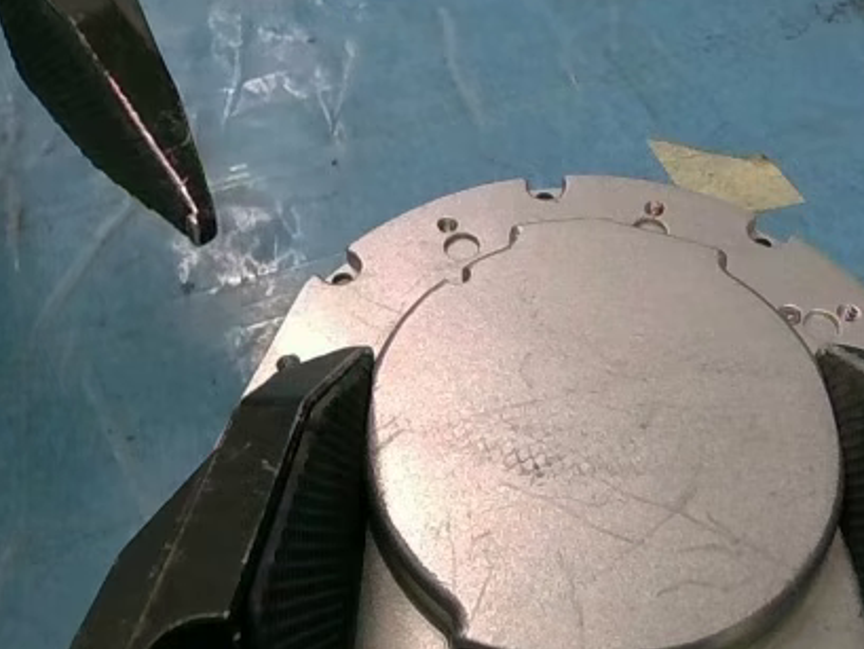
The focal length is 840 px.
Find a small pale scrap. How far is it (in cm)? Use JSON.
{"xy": [753, 182], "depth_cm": 18.6}
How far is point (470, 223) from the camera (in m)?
0.12
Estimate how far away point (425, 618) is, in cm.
8.5
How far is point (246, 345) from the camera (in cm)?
15.8
